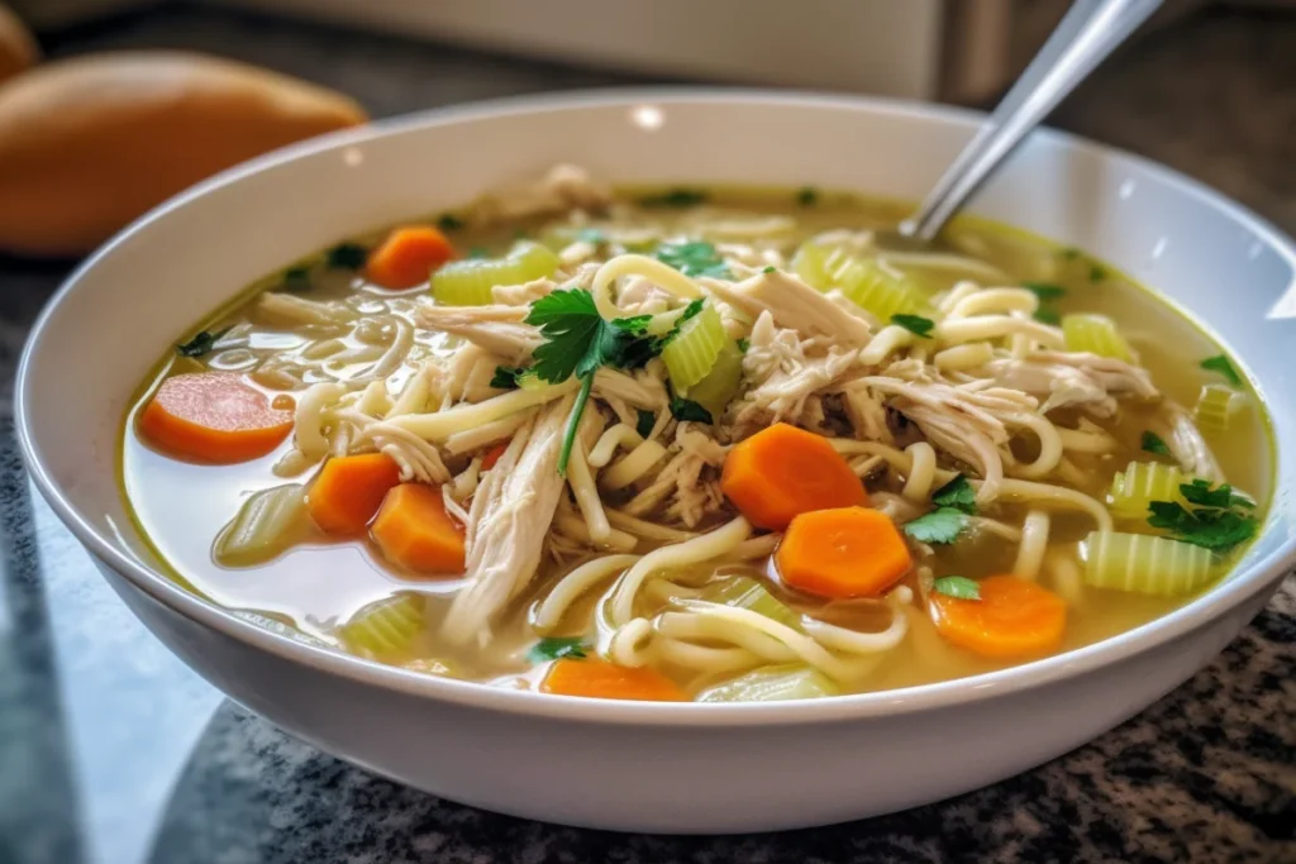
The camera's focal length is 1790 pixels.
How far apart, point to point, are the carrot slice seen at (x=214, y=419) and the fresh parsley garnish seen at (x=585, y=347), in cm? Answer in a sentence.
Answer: The real-world distance between the carrot slice seen at (x=214, y=419) and the fresh parsley garnish seen at (x=585, y=347) is approximately 7.1 centimetres.
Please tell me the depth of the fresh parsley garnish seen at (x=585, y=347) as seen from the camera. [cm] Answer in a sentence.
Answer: The fresh parsley garnish seen at (x=585, y=347) is at a depth of 29.7 centimetres.
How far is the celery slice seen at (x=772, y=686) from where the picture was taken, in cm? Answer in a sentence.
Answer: The celery slice seen at (x=772, y=686) appears at a camera distance of 26.4 centimetres.
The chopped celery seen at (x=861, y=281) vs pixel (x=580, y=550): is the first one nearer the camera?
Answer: No
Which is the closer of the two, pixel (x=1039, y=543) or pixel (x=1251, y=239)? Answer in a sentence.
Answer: Pixel (x=1039, y=543) and pixel (x=1251, y=239) differ in depth, and the closer of them is pixel (x=1039, y=543).
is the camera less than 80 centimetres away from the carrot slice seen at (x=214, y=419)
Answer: Yes
